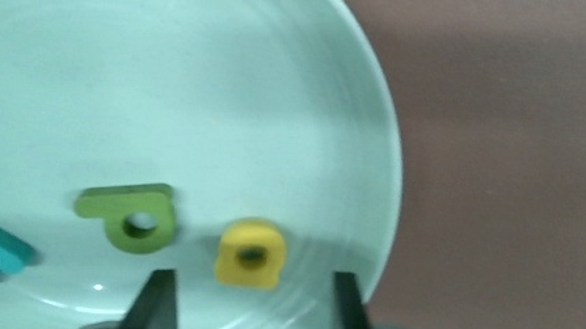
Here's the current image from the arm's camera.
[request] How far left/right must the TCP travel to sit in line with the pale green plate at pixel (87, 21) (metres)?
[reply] left: 0.053
